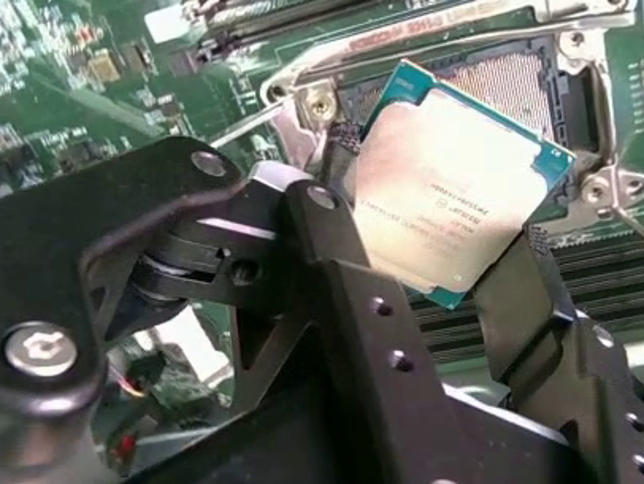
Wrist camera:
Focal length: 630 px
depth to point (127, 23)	0.18 meters
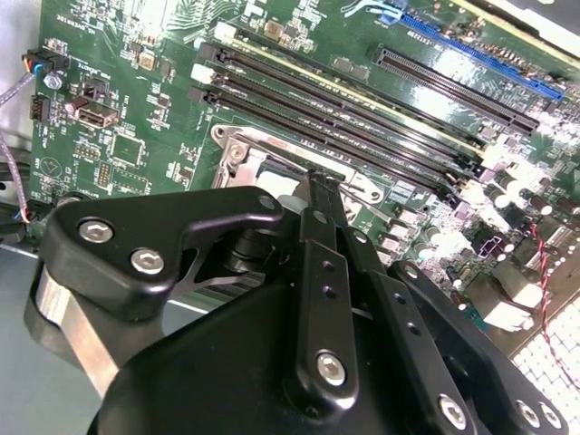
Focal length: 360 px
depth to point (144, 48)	0.17 meters
